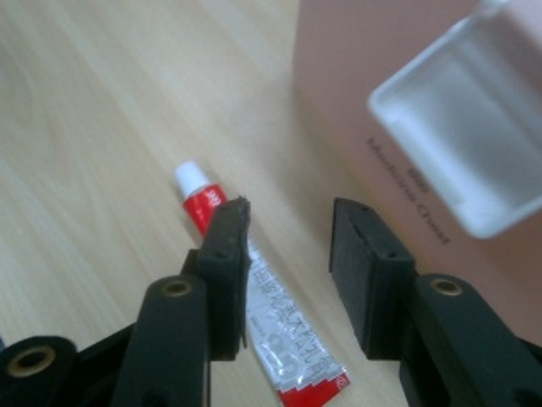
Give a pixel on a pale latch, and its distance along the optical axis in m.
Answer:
[500,109], 0.086 m

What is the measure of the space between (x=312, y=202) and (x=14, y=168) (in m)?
0.162

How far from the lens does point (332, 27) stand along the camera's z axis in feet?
0.477

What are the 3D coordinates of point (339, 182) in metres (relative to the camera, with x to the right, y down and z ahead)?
(0.037, -0.011, 0.200)

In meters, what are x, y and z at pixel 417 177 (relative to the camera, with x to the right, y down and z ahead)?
(0.059, -0.011, 0.150)

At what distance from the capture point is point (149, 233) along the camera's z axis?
18.7 centimetres

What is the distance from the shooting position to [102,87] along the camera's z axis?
209mm

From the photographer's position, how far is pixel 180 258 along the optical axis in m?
0.184

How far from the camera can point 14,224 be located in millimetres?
184

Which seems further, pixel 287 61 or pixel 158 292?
pixel 287 61

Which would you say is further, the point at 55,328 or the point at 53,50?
the point at 53,50

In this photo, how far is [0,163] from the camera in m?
0.193

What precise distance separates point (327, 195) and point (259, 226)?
40 mm

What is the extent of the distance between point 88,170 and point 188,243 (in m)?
0.069

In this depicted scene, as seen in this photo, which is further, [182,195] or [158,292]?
[182,195]

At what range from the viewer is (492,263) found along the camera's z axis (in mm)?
136

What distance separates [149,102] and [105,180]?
0.051 m

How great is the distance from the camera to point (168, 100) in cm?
20.9

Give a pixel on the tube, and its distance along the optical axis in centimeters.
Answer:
(280, 323), 16.4 centimeters
